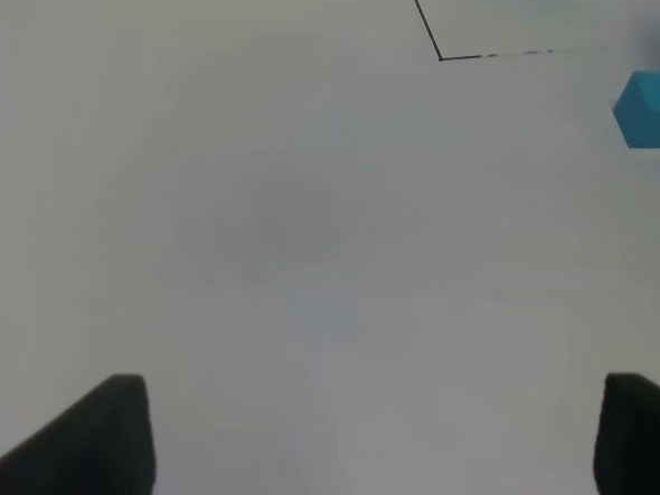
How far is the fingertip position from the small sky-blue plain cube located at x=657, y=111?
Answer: ~42.3 cm
